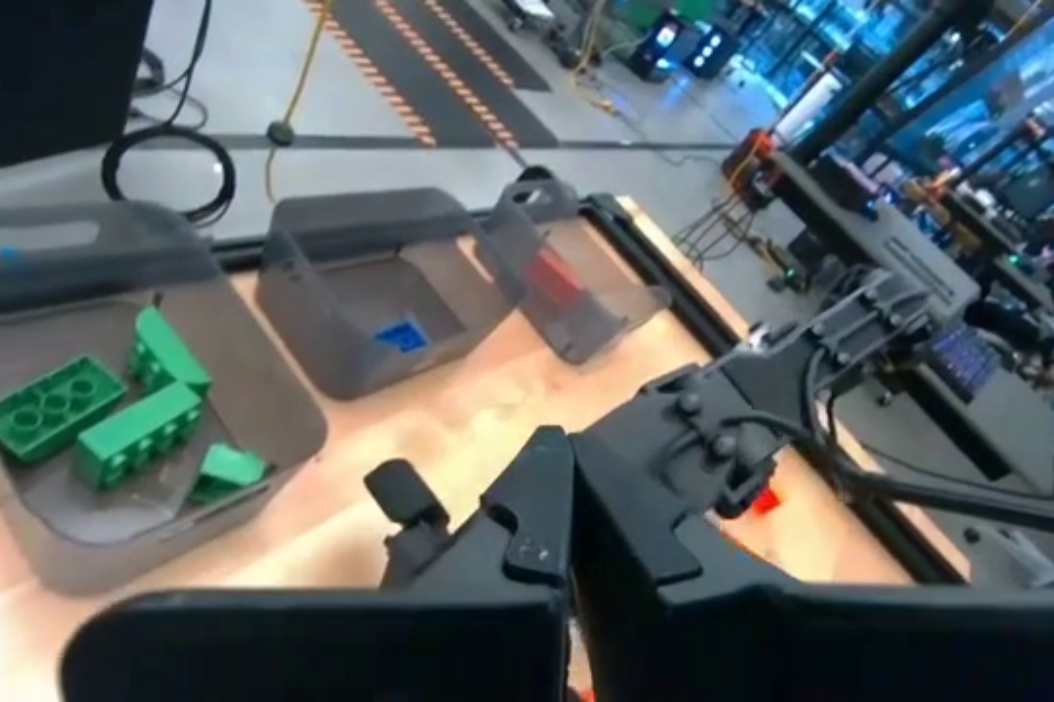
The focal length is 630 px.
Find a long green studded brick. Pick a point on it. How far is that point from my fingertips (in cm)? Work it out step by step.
Where the fingertips would meet: at (565, 467), depth ≈ 11.0 cm
Long green studded brick: at (164, 363), depth ≈ 38.4 cm
Forward = object depth - fingertip depth = 38.4 - 11.0 = 27.4 cm
Right of the fingertips ≈ -21.9 cm
Down from the fingertips ≈ -1.5 cm
Distance = √(forward² + right² + down²) = √(27.4² + (-21.9)² + (-1.5)²) = 35.1 cm
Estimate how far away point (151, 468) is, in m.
0.366
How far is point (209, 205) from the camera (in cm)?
162.8
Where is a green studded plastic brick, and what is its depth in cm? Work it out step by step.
Location: (36, 420)
Edge pixels: (38, 379), (73, 440)
Apparent span = √((73 - 38)² + (440 - 379)²) = 70 px
Real span ≈ 3.8 cm
Depth = focal length · real span / apparent span = 630 · 3.8 / 70 = 34.2 cm
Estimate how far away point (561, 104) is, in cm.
379.3
